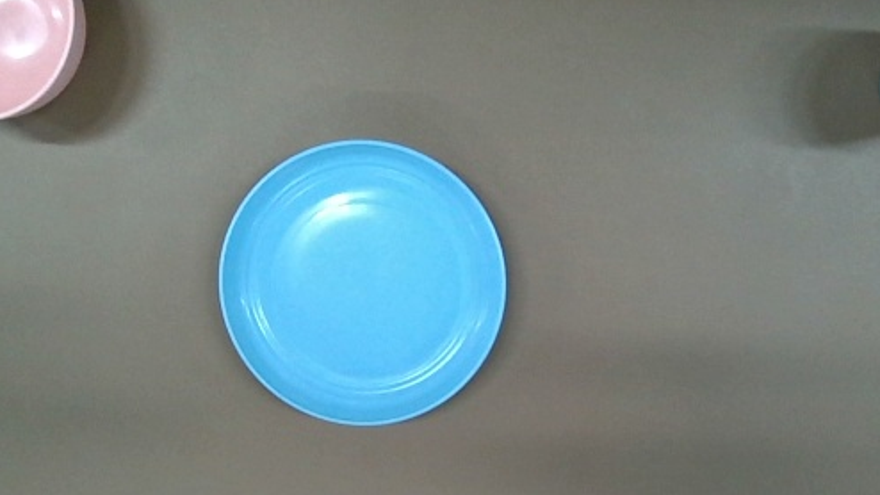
Quick check: width of the blue plate near x=362, y=276 (centimeters)? Tell me briefly.
Looks like 19.9 cm.
Can you tell how far the blue plate near x=362, y=276 is from the camera (centimeters)? Tell me briefly.
Around 49.4 cm.
